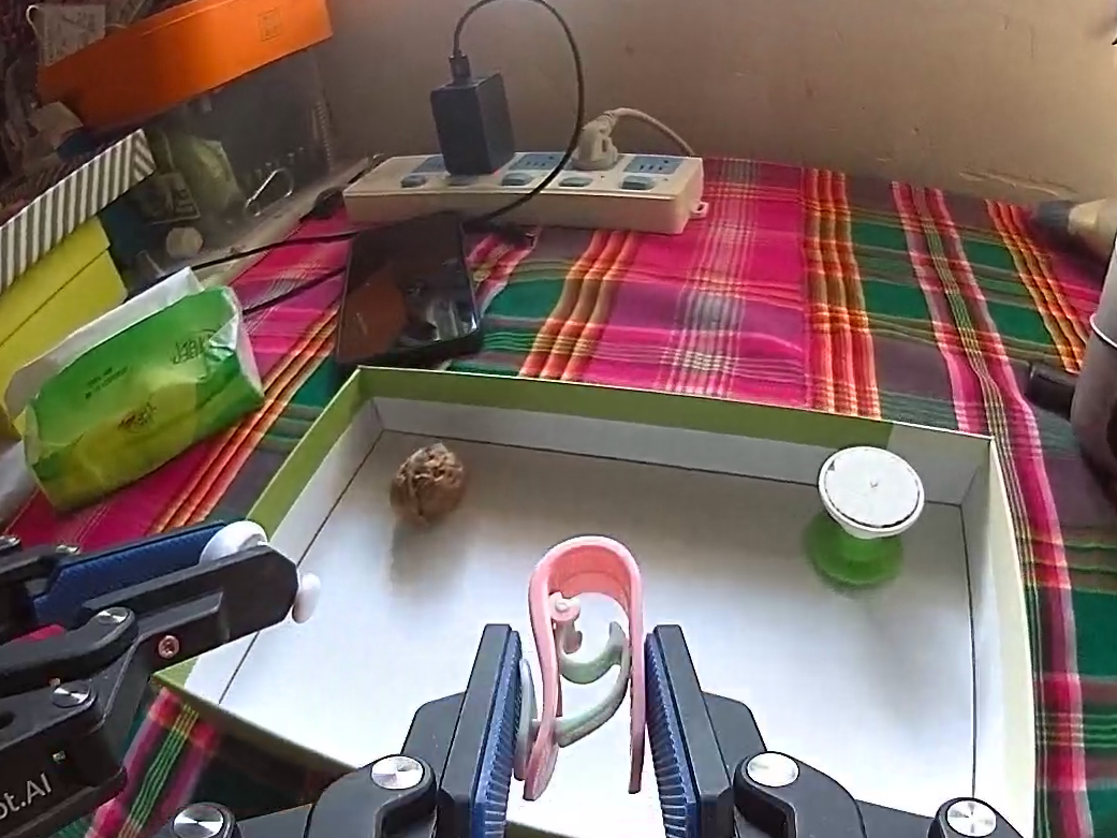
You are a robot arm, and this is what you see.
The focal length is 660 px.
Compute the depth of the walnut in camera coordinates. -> Around 22.0 centimetres.
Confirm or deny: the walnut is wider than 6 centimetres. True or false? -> False.
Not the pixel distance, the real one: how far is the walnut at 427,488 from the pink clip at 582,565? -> Around 11.1 centimetres.
